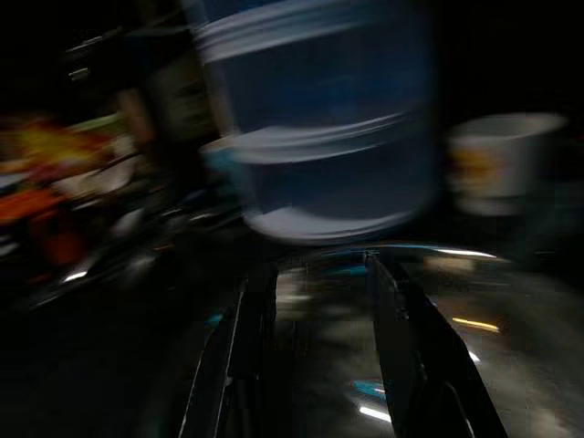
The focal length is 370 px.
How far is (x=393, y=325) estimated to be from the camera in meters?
0.08

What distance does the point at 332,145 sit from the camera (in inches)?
15.12

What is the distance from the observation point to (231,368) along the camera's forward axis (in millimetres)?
67

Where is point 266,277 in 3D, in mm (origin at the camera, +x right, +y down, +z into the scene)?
(-6, 16, 91)

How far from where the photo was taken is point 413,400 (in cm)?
6.9

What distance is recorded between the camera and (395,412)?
0.08 m

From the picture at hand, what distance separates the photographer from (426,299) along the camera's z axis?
0.264ft

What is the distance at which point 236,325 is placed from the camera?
0.252 ft

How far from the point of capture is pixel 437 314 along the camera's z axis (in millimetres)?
77

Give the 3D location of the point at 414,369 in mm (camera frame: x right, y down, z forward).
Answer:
(24, 30, 70)

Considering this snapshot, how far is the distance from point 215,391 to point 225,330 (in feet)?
0.05

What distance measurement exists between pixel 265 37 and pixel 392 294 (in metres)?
0.32

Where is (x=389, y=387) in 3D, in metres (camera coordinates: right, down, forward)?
(0.022, 0.040, 0.083)

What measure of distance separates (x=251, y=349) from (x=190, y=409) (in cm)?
1.7

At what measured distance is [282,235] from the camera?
0.44 meters
